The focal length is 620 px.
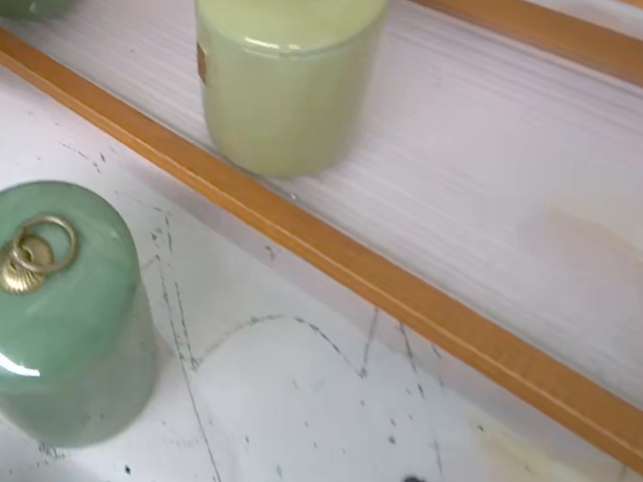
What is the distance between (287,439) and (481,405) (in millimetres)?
79

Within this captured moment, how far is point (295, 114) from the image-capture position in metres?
0.28

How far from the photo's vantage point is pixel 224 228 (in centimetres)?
32.4

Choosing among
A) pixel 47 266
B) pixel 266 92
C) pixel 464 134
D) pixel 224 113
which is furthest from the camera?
pixel 464 134

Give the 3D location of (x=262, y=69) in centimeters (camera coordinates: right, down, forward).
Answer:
(-2.3, -6.5, 25.7)

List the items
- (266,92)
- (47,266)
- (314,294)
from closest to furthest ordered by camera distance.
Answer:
(47,266), (266,92), (314,294)

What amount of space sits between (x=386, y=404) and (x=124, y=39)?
0.791 feet

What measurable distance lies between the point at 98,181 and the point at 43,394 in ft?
0.51

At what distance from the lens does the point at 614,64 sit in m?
0.37

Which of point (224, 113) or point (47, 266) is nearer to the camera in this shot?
point (47, 266)

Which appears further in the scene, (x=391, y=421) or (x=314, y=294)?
(x=314, y=294)

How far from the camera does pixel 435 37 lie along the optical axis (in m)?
0.38

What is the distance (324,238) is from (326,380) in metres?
0.06

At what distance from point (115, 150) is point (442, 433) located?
0.20 metres

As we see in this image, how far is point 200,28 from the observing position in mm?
264

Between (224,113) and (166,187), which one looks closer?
(224,113)

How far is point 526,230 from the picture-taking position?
0.34m

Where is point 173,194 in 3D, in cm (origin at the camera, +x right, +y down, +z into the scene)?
(-7.8, -2.3, 33.0)

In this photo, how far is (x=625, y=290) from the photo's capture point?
1.081 ft

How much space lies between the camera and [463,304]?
0.977 ft

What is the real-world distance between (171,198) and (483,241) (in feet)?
0.48

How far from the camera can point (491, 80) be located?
373mm

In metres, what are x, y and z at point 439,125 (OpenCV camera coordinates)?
(0.055, -0.057, 0.360)
